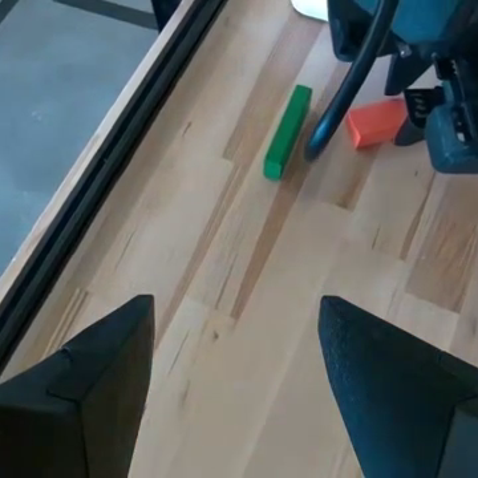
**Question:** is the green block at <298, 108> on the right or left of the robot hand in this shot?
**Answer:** right

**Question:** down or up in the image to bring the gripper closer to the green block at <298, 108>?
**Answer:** up

